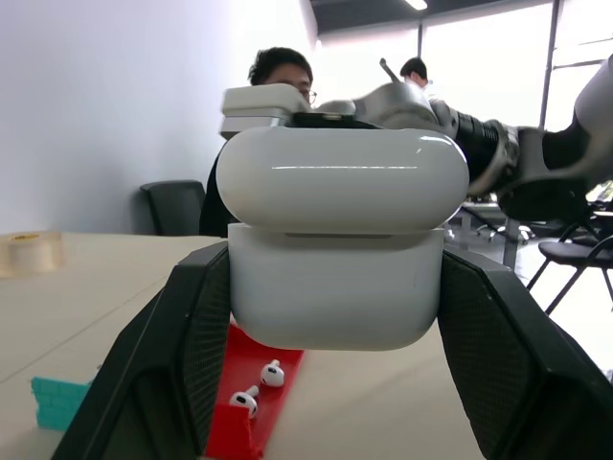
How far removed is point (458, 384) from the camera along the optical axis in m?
0.08

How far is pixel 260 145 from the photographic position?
0.262 feet

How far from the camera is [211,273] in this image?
8.0 centimetres

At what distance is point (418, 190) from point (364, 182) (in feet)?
0.04

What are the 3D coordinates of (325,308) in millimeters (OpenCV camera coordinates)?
(4, 18, 87)

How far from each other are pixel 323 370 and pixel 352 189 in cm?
29.8

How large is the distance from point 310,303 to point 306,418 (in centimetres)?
23.1

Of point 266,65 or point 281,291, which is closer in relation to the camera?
point 281,291

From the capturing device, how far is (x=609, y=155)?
280 mm

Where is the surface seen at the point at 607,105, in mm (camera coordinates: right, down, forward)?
(217, -90, 267)

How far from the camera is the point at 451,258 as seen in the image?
89 mm

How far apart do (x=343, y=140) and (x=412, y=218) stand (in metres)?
0.02

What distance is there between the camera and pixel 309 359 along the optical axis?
0.36 m

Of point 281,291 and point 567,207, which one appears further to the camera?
point 567,207

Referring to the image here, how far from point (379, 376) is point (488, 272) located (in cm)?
28.8

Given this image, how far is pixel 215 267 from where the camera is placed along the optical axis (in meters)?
0.08

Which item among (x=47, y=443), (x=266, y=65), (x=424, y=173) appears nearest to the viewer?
(x=424, y=173)

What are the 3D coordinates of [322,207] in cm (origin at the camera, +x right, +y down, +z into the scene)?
(0.3, -0.5, 7.8)

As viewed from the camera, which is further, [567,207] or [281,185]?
[567,207]

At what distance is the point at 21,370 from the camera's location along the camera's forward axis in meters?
0.34

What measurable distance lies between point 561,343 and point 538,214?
31.5 cm

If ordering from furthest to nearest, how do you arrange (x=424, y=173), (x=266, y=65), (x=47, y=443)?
(x=266, y=65), (x=47, y=443), (x=424, y=173)

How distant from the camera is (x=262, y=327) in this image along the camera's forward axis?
0.09m
